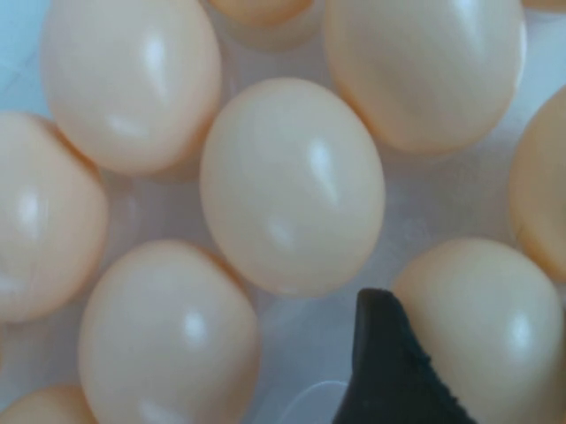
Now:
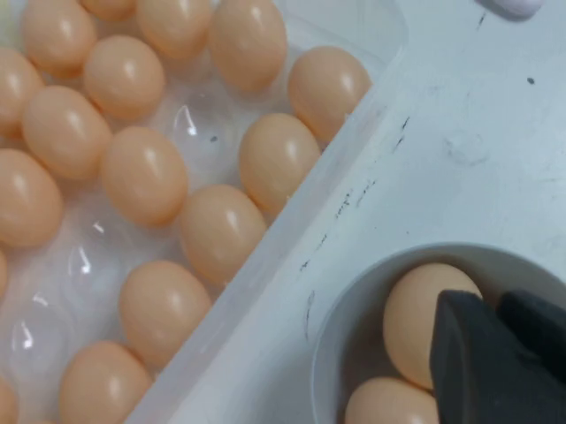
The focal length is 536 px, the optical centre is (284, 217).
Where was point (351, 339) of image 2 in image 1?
out of view
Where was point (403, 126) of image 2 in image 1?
out of view
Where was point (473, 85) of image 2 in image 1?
out of view
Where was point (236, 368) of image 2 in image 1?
out of view
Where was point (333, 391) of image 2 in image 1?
out of view
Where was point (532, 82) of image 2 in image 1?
out of view
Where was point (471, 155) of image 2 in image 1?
out of view
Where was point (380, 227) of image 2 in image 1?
out of view
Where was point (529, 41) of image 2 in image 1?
out of view
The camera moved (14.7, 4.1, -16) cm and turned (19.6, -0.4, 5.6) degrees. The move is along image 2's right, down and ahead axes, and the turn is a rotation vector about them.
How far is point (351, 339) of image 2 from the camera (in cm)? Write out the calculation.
In image 1: out of view, so can't triangulate
Depth by eye ≈ 25.2 cm
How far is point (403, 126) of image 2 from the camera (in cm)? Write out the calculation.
In image 1: out of view, so can't triangulate
Depth by eye ≈ 30.5 cm
